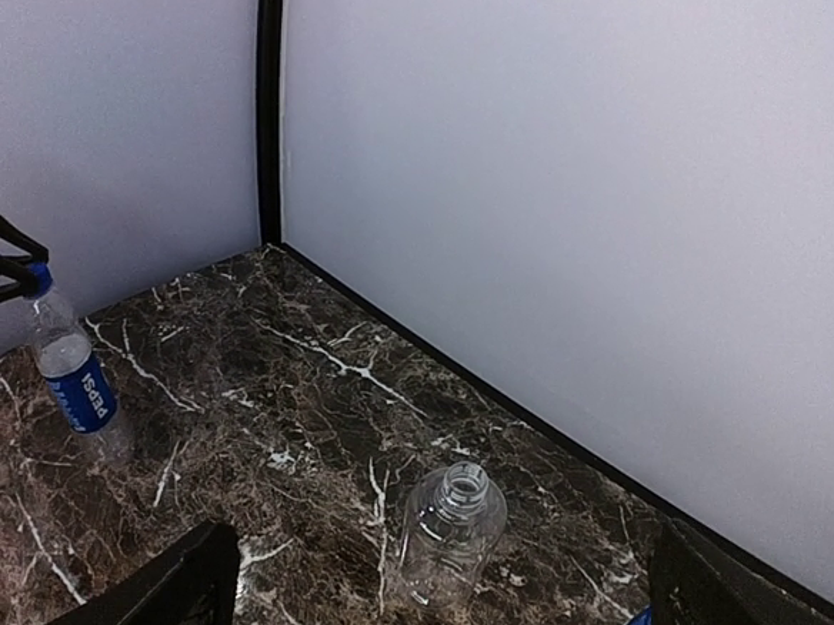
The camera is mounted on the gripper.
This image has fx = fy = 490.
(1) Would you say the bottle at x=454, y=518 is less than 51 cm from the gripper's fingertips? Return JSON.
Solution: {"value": true}
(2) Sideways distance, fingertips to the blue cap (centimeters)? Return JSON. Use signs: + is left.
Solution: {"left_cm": 32.3}
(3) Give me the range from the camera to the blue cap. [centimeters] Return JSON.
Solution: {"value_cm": 29.7}
